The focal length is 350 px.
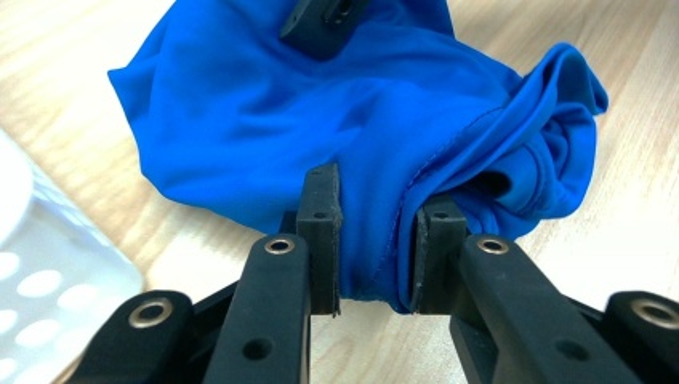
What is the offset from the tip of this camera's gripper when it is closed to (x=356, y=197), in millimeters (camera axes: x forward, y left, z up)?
(-18, 5, 1)

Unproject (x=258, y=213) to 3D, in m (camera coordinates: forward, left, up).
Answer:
(0.118, 0.028, -0.007)

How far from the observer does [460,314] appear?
0.257 ft

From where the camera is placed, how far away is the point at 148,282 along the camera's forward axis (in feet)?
0.49

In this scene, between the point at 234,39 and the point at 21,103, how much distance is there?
0.624 feet

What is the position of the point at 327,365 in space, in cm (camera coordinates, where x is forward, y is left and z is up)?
(12.6, 0.4, -6.3)

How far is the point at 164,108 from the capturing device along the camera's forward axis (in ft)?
0.45

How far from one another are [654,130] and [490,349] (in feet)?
0.56

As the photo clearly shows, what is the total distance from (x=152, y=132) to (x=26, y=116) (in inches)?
5.78

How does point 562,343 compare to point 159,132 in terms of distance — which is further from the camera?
point 159,132

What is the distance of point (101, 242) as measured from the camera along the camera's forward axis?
4.79 inches

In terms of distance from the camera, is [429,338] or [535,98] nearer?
[535,98]

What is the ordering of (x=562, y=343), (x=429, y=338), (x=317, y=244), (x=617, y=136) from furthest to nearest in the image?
1. (x=617, y=136)
2. (x=429, y=338)
3. (x=317, y=244)
4. (x=562, y=343)

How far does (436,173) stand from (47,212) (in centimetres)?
10.4

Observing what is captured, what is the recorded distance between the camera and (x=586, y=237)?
0.14 metres

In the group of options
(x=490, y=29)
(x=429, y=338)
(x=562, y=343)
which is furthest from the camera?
(x=490, y=29)

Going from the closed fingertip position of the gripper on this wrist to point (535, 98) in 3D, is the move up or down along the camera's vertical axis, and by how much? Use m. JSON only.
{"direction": "up", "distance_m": 0.026}

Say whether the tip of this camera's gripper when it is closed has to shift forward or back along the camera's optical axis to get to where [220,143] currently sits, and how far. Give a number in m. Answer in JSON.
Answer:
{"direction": "forward", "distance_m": 0.025}

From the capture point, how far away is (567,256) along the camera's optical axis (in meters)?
0.14

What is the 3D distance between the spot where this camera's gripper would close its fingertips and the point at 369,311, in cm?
5.0

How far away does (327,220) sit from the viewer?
3.07 inches

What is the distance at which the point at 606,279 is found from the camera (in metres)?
0.13

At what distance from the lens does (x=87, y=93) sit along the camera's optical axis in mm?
226

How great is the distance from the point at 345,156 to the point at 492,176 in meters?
0.04

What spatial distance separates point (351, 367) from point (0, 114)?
0.880 ft

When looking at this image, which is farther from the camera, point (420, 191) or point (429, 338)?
point (429, 338)

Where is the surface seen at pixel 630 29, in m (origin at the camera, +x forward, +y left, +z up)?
(0.208, -0.175, 0.098)
